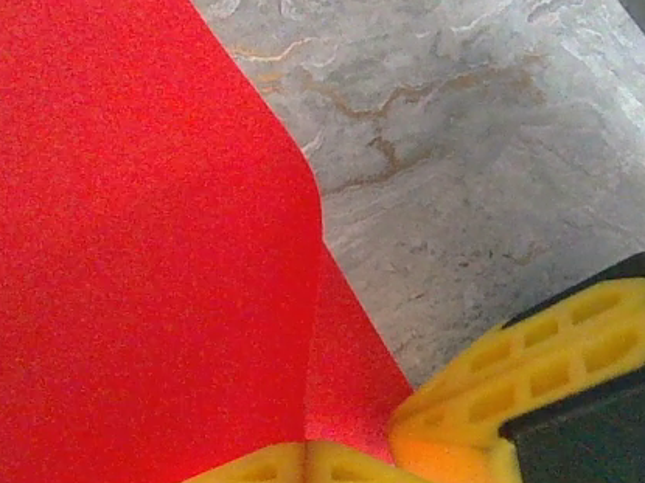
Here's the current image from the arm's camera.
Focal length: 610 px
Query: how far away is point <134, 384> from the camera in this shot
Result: Somewhere near 120 millimeters.
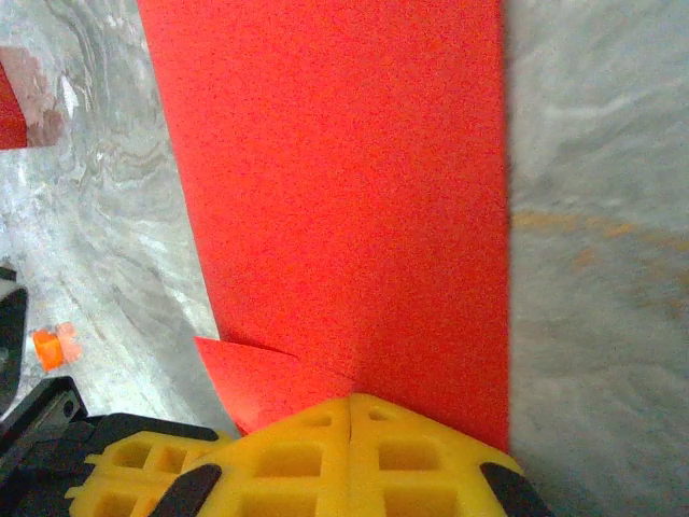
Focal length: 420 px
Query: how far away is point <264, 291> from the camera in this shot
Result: Somewhere near 105 millimeters.
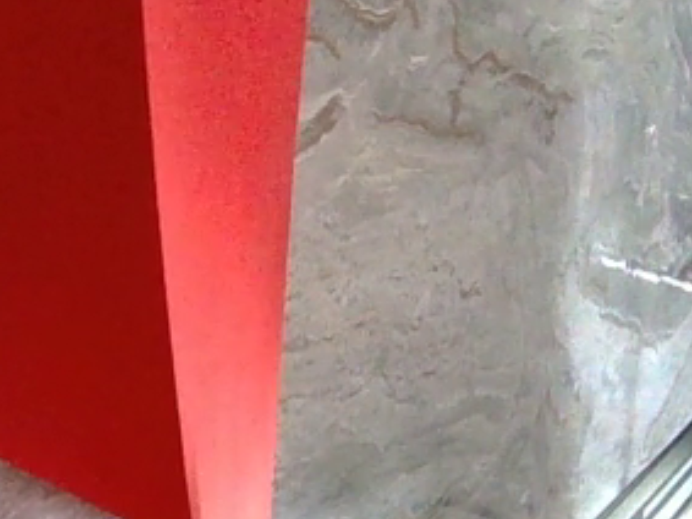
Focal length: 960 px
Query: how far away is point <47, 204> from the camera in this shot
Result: Somewhere near 71 millimeters.
